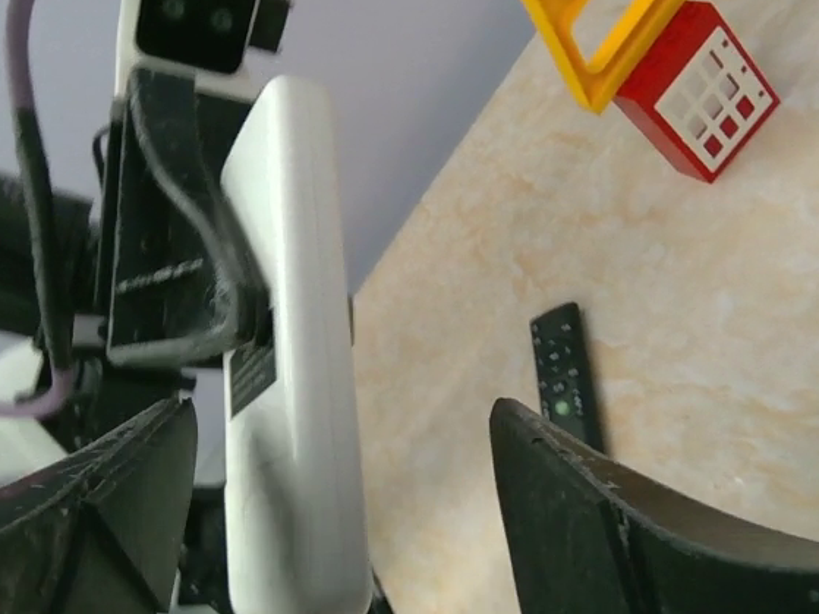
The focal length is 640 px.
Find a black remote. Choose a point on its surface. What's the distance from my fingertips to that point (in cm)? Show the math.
Where the fingertips would meet: pixel (339, 412), depth ≈ 14.9 cm
Black remote: pixel (560, 346), depth ≈ 44.0 cm
Forward = object depth - fingertip depth = 44.0 - 14.9 = 29.1 cm
Right of the fingertips ≈ 14.6 cm
Down from the fingertips ≈ -0.6 cm
Distance = sqrt(forward^2 + right^2 + down^2) = sqrt(29.1^2 + 14.6^2 + (-0.6)^2) = 32.6 cm
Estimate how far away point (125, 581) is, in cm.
10.4
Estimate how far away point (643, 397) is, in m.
0.390
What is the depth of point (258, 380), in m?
0.148
